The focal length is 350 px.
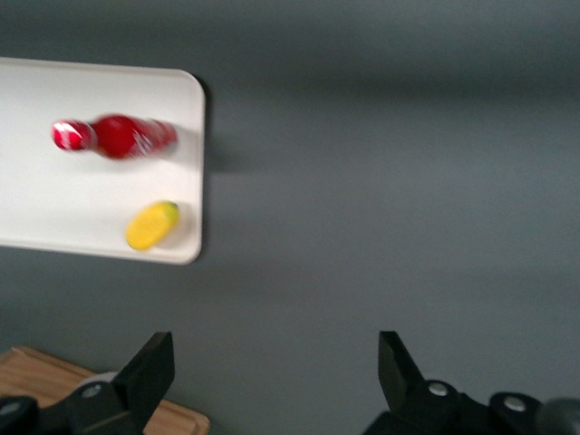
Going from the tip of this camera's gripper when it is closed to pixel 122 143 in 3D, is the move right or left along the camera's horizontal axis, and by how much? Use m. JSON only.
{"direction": "left", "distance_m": 0.162}

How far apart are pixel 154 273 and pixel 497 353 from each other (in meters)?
0.524

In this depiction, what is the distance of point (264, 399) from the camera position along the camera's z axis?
0.547 m

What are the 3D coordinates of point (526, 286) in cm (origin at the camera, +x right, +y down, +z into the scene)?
(33.0, 9.8, 49.2)

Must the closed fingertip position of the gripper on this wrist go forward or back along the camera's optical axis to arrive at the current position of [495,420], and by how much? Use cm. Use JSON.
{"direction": "back", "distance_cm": 6.8}

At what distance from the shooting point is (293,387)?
0.541 metres

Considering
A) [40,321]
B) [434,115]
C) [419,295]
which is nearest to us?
[434,115]

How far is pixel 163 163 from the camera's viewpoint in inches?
19.14

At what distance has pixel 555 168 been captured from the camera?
1.510 ft

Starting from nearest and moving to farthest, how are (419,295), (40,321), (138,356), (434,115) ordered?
(138,356), (434,115), (419,295), (40,321)

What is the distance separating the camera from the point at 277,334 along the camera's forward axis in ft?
1.726

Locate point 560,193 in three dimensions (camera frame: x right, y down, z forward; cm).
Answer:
(35.9, -3.3, 46.6)

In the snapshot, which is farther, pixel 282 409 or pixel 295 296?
pixel 282 409

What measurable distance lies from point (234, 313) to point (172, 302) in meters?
0.095

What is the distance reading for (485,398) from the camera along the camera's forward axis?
52.6 centimetres

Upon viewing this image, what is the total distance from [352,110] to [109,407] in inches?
17.11

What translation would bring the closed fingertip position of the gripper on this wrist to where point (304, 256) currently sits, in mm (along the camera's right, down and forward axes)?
(25, 1, 346)

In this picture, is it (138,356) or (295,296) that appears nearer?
(138,356)

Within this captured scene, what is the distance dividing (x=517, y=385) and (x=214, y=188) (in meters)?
0.535

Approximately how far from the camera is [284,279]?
510mm

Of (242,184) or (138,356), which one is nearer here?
(138,356)

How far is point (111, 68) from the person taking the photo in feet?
1.529

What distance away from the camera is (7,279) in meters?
0.534

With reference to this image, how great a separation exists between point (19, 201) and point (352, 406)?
0.590 m

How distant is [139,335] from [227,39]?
0.452m

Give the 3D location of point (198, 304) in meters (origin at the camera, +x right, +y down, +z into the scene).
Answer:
(-0.143, 0.129, 0.524)

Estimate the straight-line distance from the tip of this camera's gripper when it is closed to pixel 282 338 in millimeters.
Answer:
393
